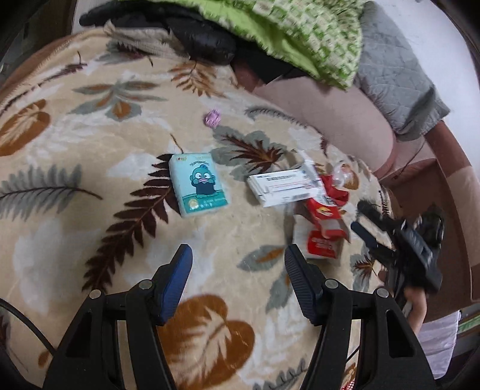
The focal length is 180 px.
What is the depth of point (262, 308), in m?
0.197
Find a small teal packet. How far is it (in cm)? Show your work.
Position in the image: (199, 190)
Edge pixels: (173, 188), (218, 176)
Size in the image = sqrt((218 - 173)^2 + (188 - 176)^2) = 47 px
Actual size: about 5.6 cm
Depth = focal length * actual size / size in the image = 180 * 5.6 / 47 = 21.4 cm
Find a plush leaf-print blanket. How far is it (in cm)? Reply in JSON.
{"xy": [92, 129], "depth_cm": 17.6}
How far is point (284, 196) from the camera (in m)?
0.254
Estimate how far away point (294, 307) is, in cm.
21.7
